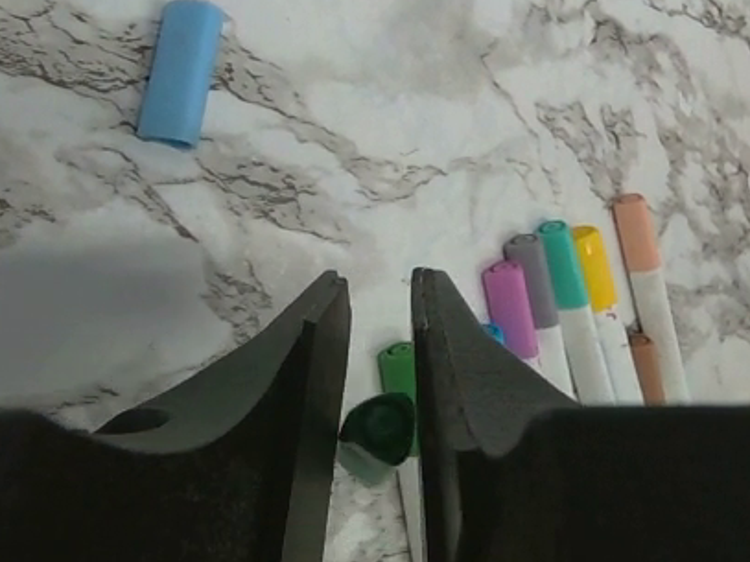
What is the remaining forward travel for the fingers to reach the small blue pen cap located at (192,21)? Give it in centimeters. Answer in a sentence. In the gripper's forward direction, the gap from the tips to the small blue pen cap located at (192,21) measures 4.3 centimetres.
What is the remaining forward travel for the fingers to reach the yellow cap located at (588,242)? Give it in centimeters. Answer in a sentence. In the gripper's forward direction, the gap from the tips to the yellow cap located at (588,242) measures 6.9 centimetres.
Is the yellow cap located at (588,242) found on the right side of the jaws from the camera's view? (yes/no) yes
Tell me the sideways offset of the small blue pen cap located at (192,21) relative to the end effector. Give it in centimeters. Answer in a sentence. Centering the tool tip on the small blue pen cap located at (192,21) calls for a sideways translation of 3.8 centimetres left.
